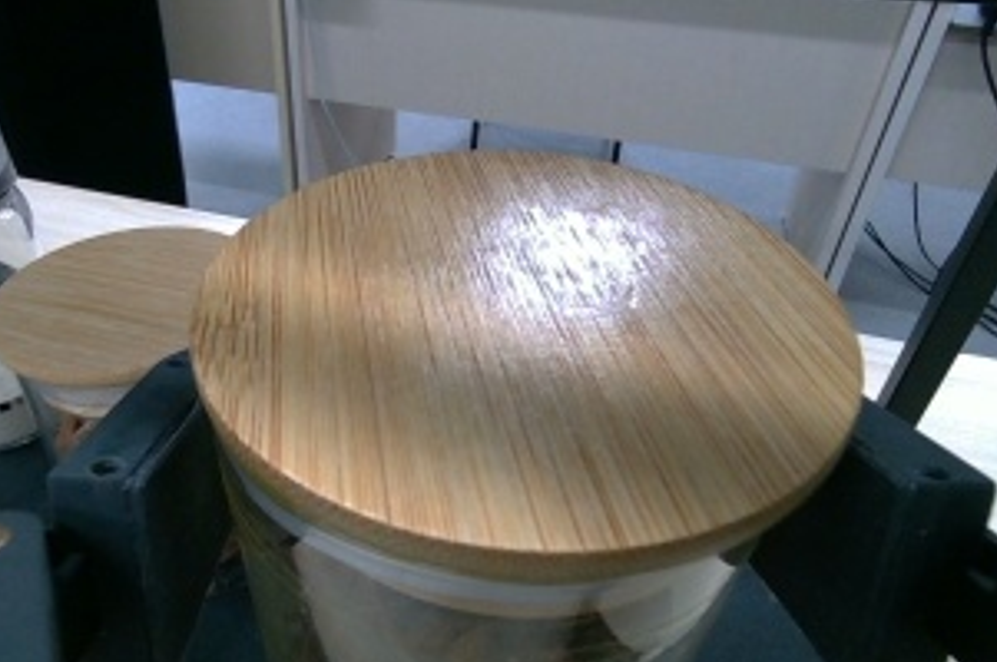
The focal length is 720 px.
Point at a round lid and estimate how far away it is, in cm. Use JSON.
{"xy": [524, 345], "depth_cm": 5.8}
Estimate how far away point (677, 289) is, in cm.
6.5
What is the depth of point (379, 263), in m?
0.067
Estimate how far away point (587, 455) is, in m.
0.050
